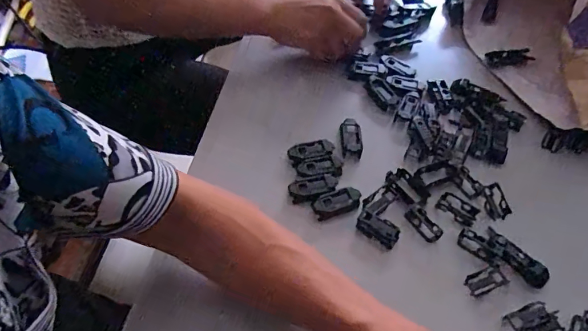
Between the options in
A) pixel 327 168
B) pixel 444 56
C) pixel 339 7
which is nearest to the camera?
pixel 327 168

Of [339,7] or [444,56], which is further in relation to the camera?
[444,56]

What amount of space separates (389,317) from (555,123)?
0.34 metres

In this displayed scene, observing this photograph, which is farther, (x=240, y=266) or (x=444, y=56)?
(x=444, y=56)

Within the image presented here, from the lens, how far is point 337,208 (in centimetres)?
42.0

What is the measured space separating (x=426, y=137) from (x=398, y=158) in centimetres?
4.4

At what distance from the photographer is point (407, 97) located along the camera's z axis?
51.2 centimetres

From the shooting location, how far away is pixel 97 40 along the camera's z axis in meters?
0.64

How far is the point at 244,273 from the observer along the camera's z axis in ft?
1.05

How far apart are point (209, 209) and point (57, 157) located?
4.39 inches

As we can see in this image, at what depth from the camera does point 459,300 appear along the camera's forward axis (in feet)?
1.27

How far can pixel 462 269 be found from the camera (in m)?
0.40

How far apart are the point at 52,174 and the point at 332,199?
0.822 ft

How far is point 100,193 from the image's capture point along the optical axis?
0.27 meters

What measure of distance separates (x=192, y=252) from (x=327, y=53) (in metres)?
0.32

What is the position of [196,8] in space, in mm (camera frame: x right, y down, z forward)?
(-117, -189, 514)

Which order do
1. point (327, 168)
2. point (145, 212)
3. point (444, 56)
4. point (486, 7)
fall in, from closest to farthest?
point (145, 212)
point (327, 168)
point (444, 56)
point (486, 7)

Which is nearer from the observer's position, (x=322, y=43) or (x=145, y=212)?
(x=145, y=212)

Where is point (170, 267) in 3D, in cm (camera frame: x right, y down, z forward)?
(-10.6, 8.7, 36.5)

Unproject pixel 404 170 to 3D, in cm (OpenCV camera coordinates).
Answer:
(11.8, 0.5, 45.4)

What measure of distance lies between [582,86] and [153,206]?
0.48m

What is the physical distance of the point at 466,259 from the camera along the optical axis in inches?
16.06

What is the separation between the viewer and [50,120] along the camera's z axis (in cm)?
25.1
